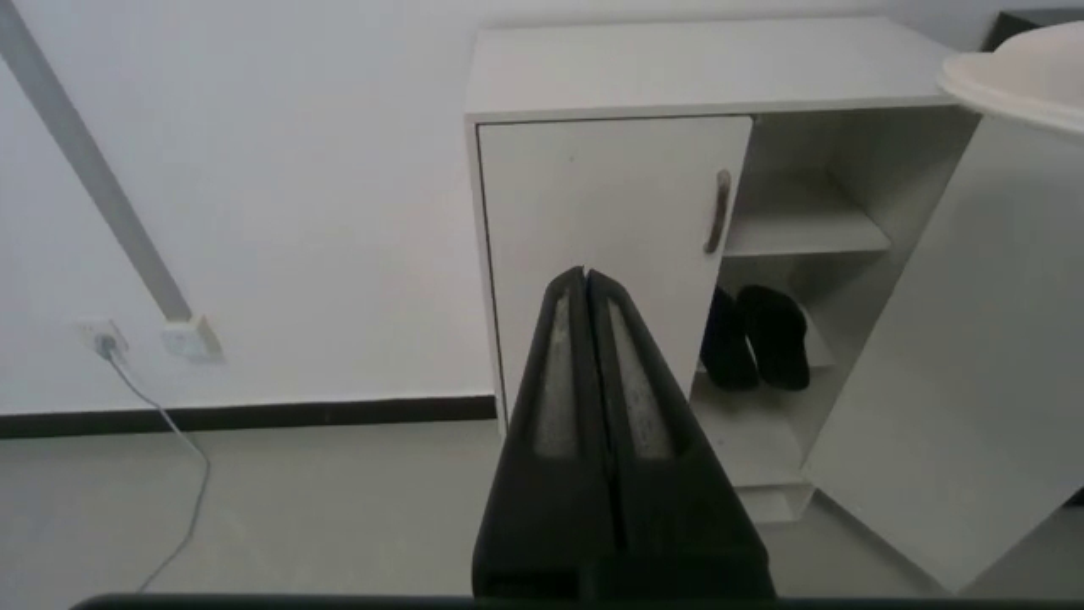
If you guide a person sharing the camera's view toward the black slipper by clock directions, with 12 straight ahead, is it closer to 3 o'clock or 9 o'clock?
3 o'clock

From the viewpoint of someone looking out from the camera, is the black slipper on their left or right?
right

